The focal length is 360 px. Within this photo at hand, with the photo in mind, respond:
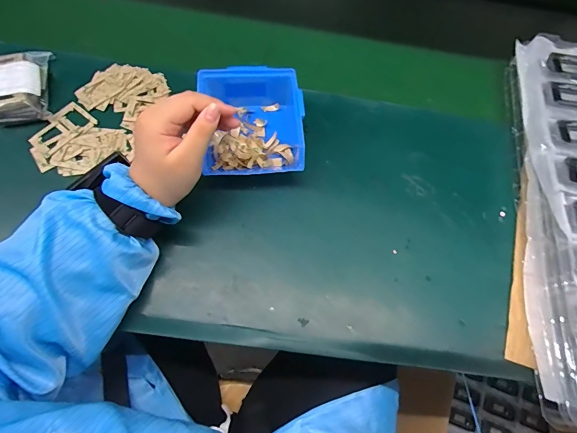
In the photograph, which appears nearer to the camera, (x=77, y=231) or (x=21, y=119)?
(x=77, y=231)

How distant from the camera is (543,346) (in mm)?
381

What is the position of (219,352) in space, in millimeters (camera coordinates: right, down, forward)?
(-155, 307, 814)

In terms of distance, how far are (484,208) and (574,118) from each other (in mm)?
171

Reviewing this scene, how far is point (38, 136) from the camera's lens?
0.466m

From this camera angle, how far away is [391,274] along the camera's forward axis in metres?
0.428

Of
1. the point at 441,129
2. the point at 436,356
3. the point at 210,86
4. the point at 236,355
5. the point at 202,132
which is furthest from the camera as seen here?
the point at 236,355

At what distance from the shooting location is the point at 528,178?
0.457 meters

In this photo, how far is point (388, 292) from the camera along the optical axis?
16.54 inches

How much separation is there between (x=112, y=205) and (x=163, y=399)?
0.267m

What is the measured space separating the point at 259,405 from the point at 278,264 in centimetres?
23.3

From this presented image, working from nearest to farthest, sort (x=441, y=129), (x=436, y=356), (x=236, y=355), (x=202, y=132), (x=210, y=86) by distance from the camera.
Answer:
(x=202, y=132), (x=436, y=356), (x=210, y=86), (x=441, y=129), (x=236, y=355)

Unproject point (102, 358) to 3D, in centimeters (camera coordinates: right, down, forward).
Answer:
(-26.1, 20.0, 51.3)

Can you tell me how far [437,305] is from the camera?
414 mm

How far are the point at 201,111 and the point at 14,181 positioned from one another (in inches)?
15.34

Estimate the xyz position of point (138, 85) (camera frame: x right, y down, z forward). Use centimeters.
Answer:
(-20.5, -18.0, 49.8)

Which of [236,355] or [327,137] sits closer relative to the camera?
[327,137]

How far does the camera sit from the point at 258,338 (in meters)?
0.393

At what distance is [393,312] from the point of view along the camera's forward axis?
411 millimetres

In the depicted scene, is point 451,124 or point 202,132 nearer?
point 202,132

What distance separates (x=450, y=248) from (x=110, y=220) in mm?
387

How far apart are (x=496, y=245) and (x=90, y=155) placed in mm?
525

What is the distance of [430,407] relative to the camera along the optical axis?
2.489 ft
